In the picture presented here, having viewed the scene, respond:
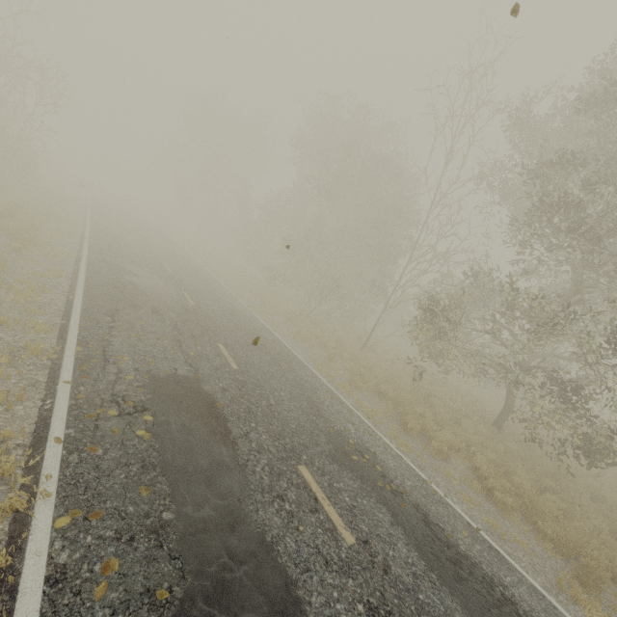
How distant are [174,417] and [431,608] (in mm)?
4694

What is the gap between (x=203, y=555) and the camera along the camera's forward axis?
11.5ft

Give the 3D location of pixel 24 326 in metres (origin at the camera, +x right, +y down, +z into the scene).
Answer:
(-5.90, 0.37, 6.41)

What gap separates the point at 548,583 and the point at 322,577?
535cm

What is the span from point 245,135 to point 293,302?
27.5 m

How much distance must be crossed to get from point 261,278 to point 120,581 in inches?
1033

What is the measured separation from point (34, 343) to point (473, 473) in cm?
1169

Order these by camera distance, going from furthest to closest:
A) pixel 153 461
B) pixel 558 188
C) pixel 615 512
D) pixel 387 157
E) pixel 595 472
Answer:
pixel 387 157
pixel 595 472
pixel 615 512
pixel 558 188
pixel 153 461

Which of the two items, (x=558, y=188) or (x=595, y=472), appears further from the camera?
(x=595, y=472)

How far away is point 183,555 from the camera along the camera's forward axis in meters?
3.42

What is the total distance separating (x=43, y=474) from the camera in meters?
3.53

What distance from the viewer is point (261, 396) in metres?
7.50

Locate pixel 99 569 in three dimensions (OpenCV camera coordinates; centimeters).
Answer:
(-204, 255, 302)

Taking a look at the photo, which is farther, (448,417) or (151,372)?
(448,417)

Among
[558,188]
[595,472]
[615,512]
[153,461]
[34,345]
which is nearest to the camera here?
[153,461]

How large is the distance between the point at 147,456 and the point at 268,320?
38.2ft

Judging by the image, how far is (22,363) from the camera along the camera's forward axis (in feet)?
17.9

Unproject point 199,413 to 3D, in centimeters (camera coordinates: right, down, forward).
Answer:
(-209, 199, 588)

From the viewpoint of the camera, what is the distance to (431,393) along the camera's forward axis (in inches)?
574

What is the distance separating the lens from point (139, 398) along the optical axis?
560 cm

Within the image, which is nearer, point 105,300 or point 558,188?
point 105,300
